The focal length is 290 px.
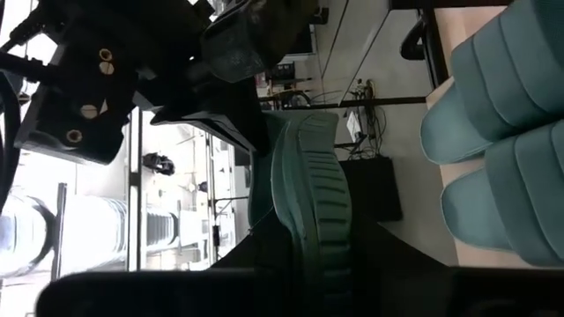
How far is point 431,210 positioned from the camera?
81.22 inches

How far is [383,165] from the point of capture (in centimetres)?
265.7

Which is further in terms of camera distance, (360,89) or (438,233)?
(360,89)

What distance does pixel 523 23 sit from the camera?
205mm

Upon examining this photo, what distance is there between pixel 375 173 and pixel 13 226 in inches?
103.31

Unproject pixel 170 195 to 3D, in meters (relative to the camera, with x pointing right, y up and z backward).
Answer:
(-1.737, -0.508, -4.335)

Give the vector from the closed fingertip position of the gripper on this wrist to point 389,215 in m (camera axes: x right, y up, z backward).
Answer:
(0.926, -0.458, -2.424)

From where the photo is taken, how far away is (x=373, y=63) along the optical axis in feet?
9.130

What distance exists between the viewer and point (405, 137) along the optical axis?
93.46 inches

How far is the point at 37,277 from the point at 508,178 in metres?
2.634

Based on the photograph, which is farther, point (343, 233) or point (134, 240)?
point (134, 240)

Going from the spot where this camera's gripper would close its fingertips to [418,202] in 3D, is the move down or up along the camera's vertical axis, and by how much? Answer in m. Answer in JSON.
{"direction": "down", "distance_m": 0.301}

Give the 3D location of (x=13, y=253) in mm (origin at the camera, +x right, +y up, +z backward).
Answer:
(-1564, -528, -1633)

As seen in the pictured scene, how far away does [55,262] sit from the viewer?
6.190 feet

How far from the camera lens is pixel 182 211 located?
4.323 meters

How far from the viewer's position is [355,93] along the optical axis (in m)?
3.222

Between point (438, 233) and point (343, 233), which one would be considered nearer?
point (343, 233)

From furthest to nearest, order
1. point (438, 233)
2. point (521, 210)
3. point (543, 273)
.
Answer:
1. point (438, 233)
2. point (521, 210)
3. point (543, 273)

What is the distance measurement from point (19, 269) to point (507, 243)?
93.63 inches

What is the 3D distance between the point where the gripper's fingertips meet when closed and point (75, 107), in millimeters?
124

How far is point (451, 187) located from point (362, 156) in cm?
286.0

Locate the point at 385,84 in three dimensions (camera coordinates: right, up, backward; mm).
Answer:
(911, 702, -2571)

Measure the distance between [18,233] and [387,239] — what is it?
2.284 meters

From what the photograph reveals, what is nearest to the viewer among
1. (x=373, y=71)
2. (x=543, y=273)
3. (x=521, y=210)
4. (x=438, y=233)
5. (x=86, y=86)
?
(x=543, y=273)

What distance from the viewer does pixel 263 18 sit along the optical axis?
0.124 m

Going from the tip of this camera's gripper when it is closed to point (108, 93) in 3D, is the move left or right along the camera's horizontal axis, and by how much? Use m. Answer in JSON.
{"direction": "left", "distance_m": 0.100}

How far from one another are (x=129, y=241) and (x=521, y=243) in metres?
2.801
